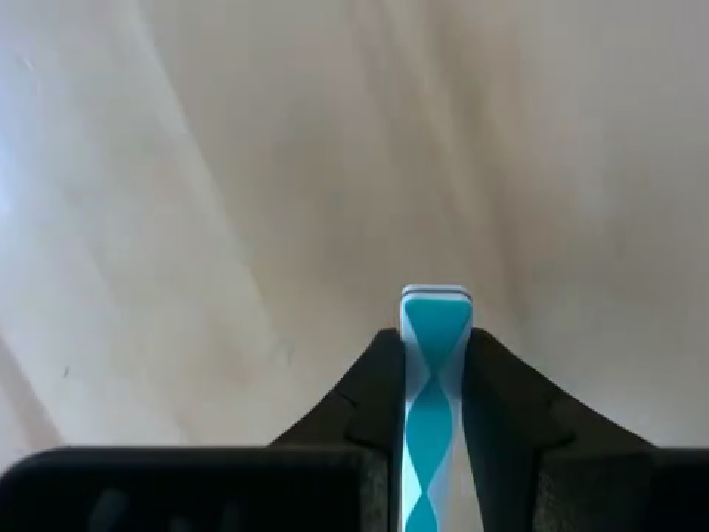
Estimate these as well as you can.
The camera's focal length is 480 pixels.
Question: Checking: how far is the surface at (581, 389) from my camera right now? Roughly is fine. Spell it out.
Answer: one hundred twenty millimetres

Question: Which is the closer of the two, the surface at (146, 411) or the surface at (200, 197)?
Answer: the surface at (200, 197)

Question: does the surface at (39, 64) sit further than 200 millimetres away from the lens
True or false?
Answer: false

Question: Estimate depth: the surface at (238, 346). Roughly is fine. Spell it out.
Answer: one hundred thirty-eight millimetres

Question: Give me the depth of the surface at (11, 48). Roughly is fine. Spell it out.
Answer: one hundred twenty-five millimetres

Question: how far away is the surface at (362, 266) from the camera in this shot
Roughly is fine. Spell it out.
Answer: one hundred twenty-three millimetres

